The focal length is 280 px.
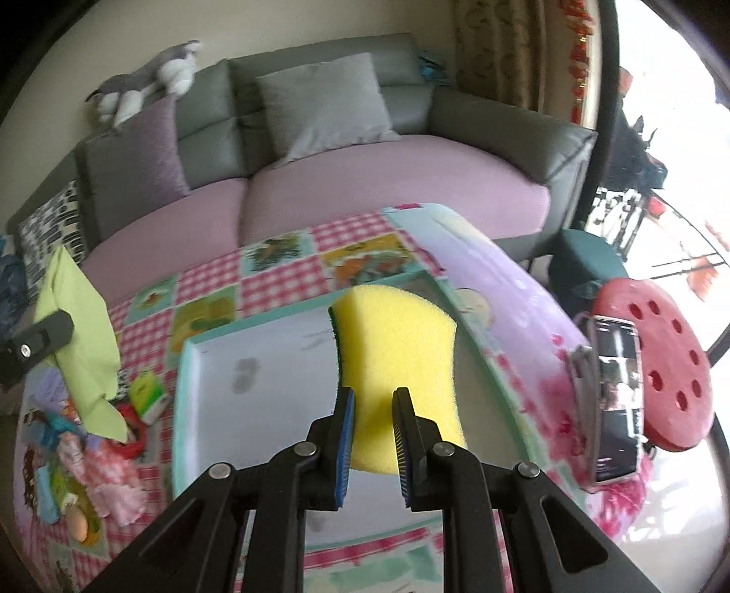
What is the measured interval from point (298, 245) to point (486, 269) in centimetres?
27.9

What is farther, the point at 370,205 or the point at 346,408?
the point at 370,205

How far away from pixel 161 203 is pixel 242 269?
626 mm

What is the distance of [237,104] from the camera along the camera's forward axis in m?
0.716

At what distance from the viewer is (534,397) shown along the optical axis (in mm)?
224

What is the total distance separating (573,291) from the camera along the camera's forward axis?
0.657 metres

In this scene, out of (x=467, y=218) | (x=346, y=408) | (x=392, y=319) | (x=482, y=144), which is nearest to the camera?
(x=346, y=408)

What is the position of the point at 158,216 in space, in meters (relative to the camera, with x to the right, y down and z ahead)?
(-0.638, -0.317, 0.624)

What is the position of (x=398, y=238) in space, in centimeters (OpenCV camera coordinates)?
(4.1, -12.3, 39.8)

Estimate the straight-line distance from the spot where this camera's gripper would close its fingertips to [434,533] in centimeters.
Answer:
14.1

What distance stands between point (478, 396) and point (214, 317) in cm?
33.3

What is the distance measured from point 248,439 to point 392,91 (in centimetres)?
116.8

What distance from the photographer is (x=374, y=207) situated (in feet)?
1.665

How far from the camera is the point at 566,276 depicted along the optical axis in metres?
0.720

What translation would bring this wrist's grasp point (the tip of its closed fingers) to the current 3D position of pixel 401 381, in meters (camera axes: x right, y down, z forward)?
(0.014, -0.007, 0.006)

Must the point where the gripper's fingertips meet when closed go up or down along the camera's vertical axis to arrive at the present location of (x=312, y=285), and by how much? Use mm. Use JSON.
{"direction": "up", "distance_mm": 84}

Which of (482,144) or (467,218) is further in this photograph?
(482,144)

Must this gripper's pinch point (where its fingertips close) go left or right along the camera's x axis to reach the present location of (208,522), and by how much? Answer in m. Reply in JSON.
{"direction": "left", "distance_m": 0.039}

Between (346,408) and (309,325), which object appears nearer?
(346,408)

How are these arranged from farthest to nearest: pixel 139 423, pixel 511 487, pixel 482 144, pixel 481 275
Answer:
1. pixel 482 144
2. pixel 481 275
3. pixel 139 423
4. pixel 511 487

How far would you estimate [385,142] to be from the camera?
75.5 cm

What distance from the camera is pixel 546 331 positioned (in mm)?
274

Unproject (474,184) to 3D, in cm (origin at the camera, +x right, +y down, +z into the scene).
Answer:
(24.4, -32.3, 56.8)

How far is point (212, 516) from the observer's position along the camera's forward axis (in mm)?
47

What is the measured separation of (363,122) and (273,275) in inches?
25.85

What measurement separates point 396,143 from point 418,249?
1.916 feet

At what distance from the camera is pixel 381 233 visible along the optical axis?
0.411m
